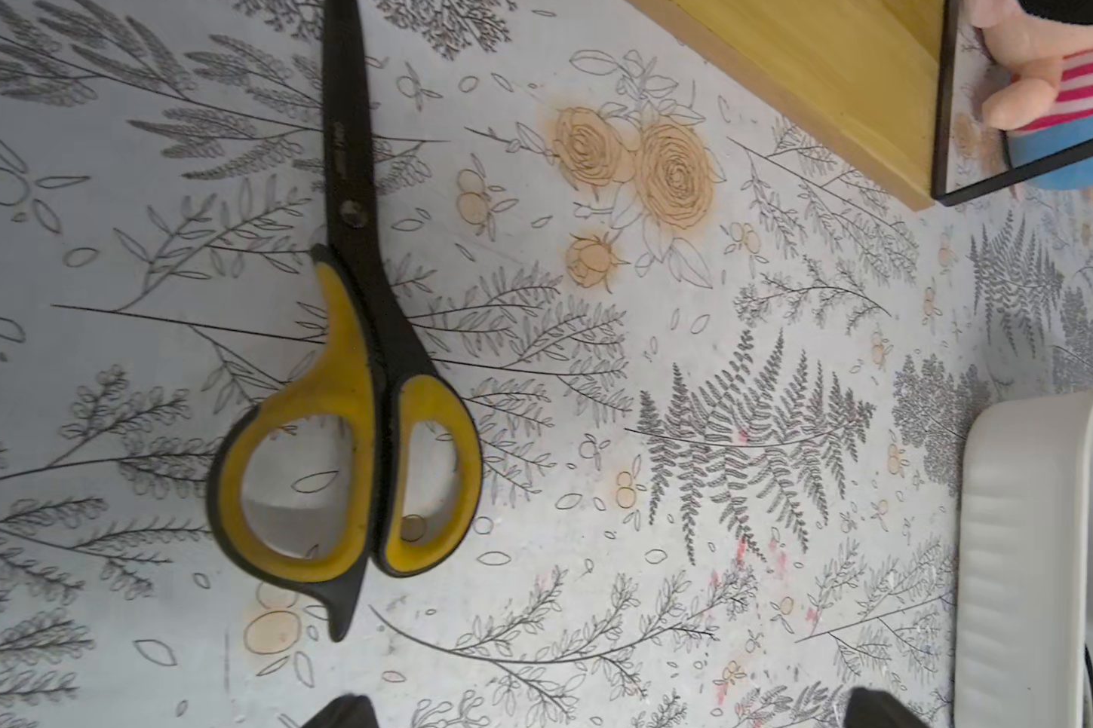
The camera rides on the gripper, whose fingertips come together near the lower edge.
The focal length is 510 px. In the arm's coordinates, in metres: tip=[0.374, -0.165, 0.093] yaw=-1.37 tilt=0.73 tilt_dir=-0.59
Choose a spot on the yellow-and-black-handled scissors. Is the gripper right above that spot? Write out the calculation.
Yellow-and-black-handled scissors: pixel (353, 440)
Going straight down, the gripper lands at: (465, 599)
Error right in the picture ≈ -0.034 m
Error up in the picture ≈ 0.049 m
Picture right, in the arm's axes = (cos(yaw), sin(yaw)) = (cos(-1.37), sin(-1.37)) = (0.199, -0.980)
Picture up, in the arm's axes = (-sin(yaw), cos(yaw)) = (0.980, 0.199)
Move = error right × picture right + error up × picture up = -0.034 × (0.199, -0.980) + 0.049 × (0.980, 0.199) = (0.041, 0.043) m
New position = tip + move = (0.374, -0.165) + (0.041, 0.043) = (0.415, -0.122) m
Length of the move = √(0.041² + 0.043²) = 0.059 m
Lined up (within 0.02 m)? 0.059 ≥ 0.02, so no
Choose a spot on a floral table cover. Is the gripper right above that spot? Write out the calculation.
Floral table cover: pixel (651, 636)
Going straight down, the gripper lands at: (465, 599)
Error right in the picture ≈ 0.074 m
Error up in the picture ≈ -0.024 m
Picture right, in the arm's axes = (cos(yaw), sin(yaw)) = (cos(-1.37), sin(-1.37)) = (0.199, -0.980)
Picture up, in the arm's axes = (-sin(yaw), cos(yaw)) = (0.980, 0.199)
Move = error right × picture right + error up × picture up = 0.074 × (0.199, -0.980) + (-0.024) × (0.980, 0.199) = (-0.009, -0.077) m
New position = tip + move = (0.374, -0.165) + (-0.009, -0.077) = (0.365, -0.242) m
Length of the move = √((-0.009)² + (-0.077)²) = 0.078 m
Lined up (within 0.02 m)? 0.078 ≥ 0.02, so no
